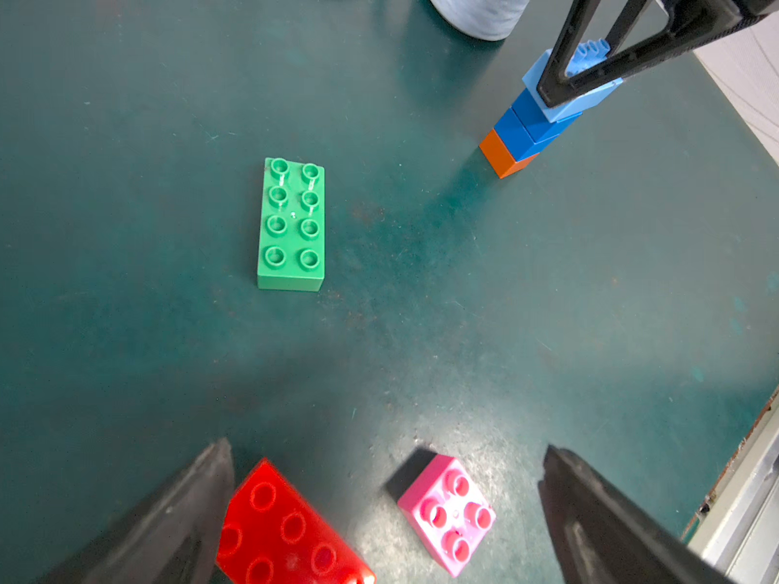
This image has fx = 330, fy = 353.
If the small pink brick near column 446, row 507 were knocked directly away from the long green brick near column 290, row 262, would it slide toward the left or right edge of the picture?
Answer: right
In pixel coordinates, is x of the long green brick near column 290, row 262 minus x of the small pink brick near column 446, row 507 negative or positive?
Answer: negative
With fake shallow focus locked on the nearest part of the scene, which of the small pink brick near column 446, row 507 or the blue block near column 540, row 128 would look softer?
Answer: the blue block
